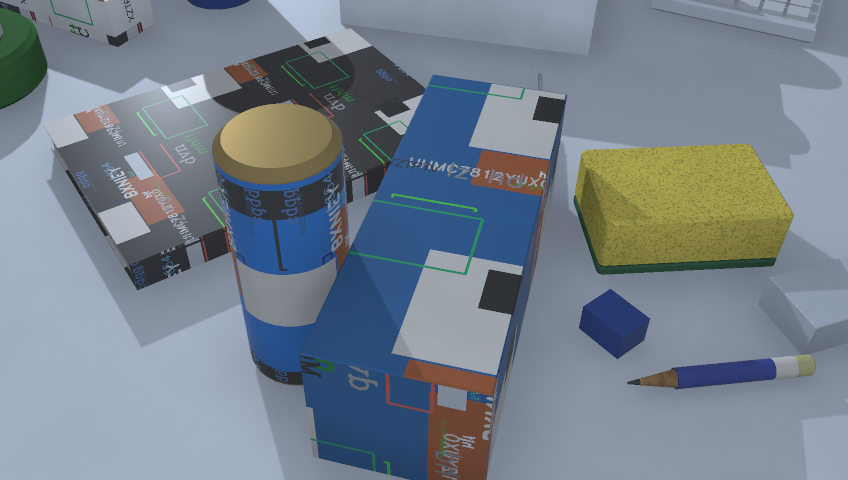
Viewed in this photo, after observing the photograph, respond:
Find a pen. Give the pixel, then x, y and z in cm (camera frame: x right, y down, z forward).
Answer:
(731,372), at (15.0, 6.5, 41.3)

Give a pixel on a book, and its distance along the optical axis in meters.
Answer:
(175, 129), 0.543 meters

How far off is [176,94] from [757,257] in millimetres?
384

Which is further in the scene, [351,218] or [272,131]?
[351,218]

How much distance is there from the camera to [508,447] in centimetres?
39.1

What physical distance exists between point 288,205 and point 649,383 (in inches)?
7.85

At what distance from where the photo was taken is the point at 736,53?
2.162ft

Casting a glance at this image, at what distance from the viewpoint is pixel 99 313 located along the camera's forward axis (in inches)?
17.71

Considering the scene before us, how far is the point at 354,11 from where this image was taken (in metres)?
0.676

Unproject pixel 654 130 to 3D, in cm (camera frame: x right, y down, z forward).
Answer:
(15.8, -7.5, 58.1)

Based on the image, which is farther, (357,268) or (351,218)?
(351,218)

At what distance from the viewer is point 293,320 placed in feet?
1.244

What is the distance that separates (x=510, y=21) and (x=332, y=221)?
352mm

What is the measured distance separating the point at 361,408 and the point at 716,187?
0.246m

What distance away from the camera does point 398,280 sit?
0.367 m

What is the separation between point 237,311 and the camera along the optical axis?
0.452m

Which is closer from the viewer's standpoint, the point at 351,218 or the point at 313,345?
the point at 313,345

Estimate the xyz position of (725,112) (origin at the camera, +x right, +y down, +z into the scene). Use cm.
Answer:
(21.3, -9.0, 59.8)

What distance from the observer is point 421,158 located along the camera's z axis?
0.432 metres
